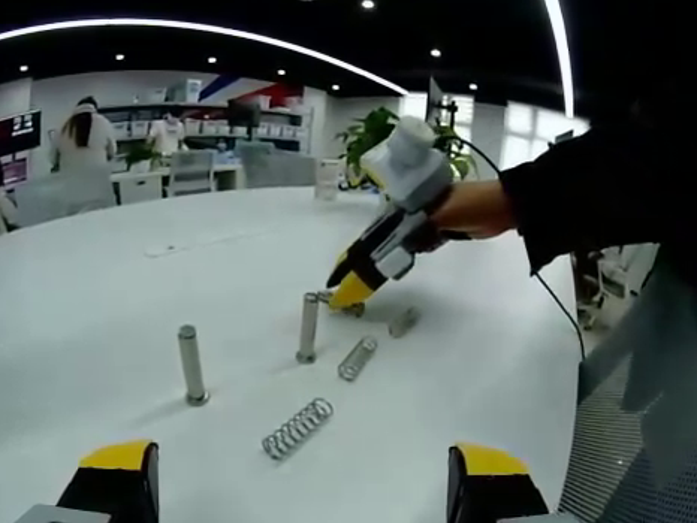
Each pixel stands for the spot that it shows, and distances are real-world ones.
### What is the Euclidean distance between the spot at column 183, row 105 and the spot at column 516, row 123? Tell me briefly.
roughly 5.84 metres

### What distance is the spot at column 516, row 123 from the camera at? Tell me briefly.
It's roughly 4.72 metres from the lens.

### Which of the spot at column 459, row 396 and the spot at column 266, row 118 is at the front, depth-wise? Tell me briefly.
I'd say the spot at column 459, row 396.

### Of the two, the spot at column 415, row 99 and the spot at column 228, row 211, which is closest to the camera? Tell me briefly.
Looks like the spot at column 228, row 211.

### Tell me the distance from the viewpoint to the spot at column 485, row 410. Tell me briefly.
The spot at column 485, row 410 sits about 0.22 metres away.

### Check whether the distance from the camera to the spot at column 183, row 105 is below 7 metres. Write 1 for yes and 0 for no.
1

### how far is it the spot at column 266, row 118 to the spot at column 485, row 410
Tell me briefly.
That's roughly 6.61 metres.

